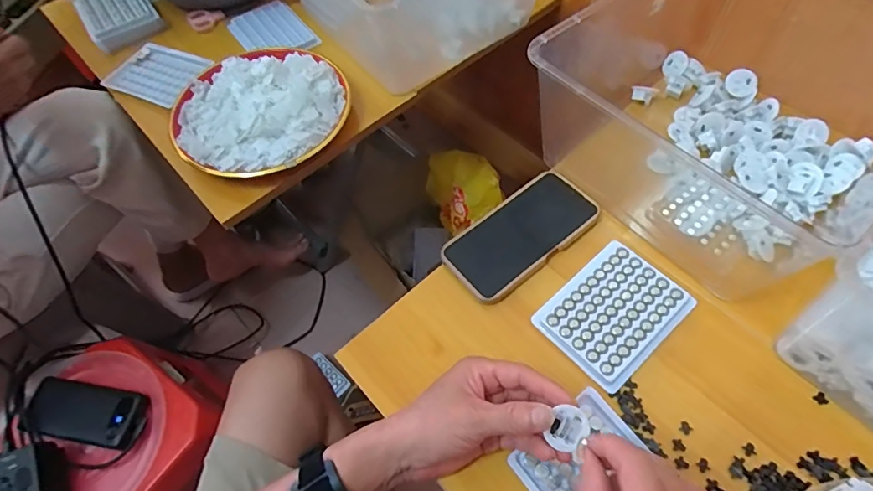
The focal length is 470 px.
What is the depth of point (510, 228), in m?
0.504
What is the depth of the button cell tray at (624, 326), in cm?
45.7
